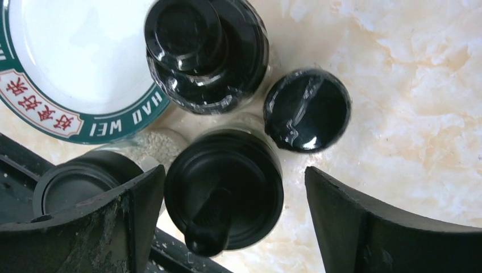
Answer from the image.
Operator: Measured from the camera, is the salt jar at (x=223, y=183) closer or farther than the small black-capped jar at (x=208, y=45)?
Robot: farther
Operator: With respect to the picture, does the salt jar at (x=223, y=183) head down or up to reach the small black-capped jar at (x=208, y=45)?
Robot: up
